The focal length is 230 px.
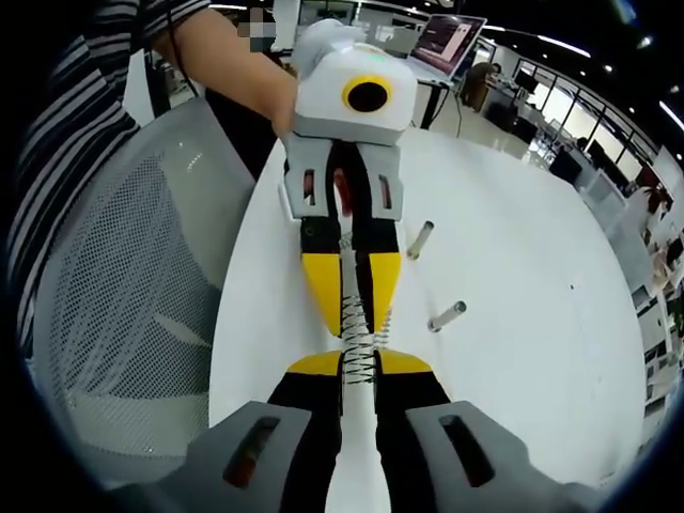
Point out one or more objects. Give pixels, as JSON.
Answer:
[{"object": "mesh chair", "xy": [129, 278]}, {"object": "spring", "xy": [358, 332]}]

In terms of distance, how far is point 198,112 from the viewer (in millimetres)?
200

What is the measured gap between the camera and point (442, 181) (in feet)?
1.285

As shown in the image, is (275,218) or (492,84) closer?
(275,218)

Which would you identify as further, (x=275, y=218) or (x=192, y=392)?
(x=275, y=218)

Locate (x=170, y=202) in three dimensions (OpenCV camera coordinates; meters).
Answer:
(-0.198, -0.055, 0.185)

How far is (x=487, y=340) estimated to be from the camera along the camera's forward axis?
21.9cm

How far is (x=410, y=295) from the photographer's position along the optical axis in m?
0.245

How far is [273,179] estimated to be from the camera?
33.4 centimetres

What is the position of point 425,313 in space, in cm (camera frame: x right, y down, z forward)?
(8.2, 6.7, 23.3)

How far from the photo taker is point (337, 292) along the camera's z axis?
0.123 metres

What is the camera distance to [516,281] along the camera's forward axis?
0.275m

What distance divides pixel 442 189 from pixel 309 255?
13.17 inches

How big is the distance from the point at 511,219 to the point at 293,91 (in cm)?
42.6

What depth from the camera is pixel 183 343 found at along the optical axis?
178 millimetres

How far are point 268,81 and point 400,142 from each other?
1.196 ft

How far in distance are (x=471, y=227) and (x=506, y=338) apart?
183 mm

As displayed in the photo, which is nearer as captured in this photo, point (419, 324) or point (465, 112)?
point (419, 324)
